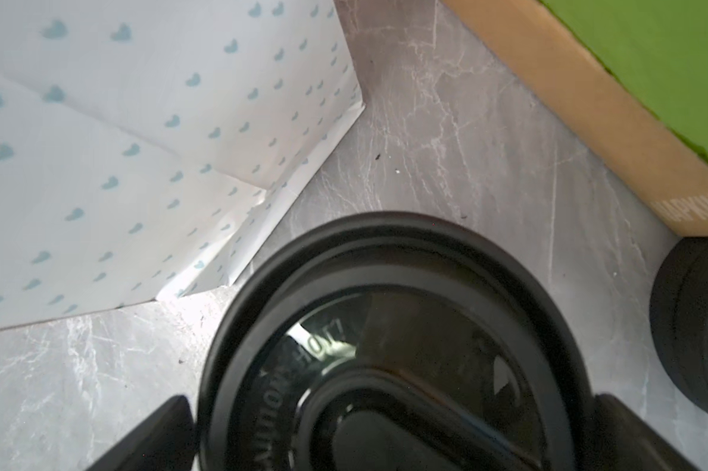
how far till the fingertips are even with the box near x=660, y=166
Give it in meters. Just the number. 0.089
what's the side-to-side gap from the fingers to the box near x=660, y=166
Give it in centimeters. 10.9 to the right
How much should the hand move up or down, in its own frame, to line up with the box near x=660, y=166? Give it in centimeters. 2.2 up
